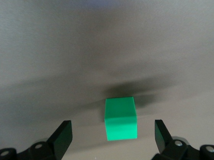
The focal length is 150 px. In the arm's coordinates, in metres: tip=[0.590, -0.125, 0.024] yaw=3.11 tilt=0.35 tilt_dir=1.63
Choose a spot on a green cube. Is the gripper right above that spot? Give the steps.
Green cube: pixel (121, 119)
Where the gripper would land: (113, 122)
Gap right in the image ≈ 0.009 m
Gap up in the image ≈ 0.007 m
Image right, in the arm's axes = (cos(yaw), sin(yaw)) = (cos(3.11), sin(3.11)) = (-1.000, 0.032)
Image up, in the arm's axes = (-sin(yaw), cos(yaw)) = (-0.032, -1.000)
Move = gap right × image right + gap up × image up = 0.009 × (-1.000, 0.032) + 0.007 × (-0.032, -1.000) = (-0.009, -0.007) m
Goal = tip + move = (0.590, -0.125) + (-0.009, -0.007) = (0.581, -0.132) m
Distance to move = √((-0.009)² + (-0.007)²) = 0.011 m
Lined up (within 0.02 m)? 0.011 < 0.02, so yes
